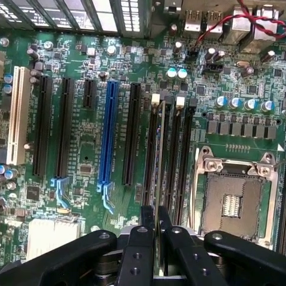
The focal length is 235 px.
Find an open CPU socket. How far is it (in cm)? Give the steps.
Pixel: (235, 202)
Opposite edges: (204, 194), (275, 200)
Span in pixels = sqrt((275 - 204)^2 + (200 - 194)^2) = 71 px
True span ≈ 6.4 cm
Depth = focal length * true span / span in pixels = 235 * 6.4 / 71 = 21.2 cm
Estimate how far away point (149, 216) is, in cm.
13.4
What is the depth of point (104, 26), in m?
0.200
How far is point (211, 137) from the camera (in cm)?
21.1
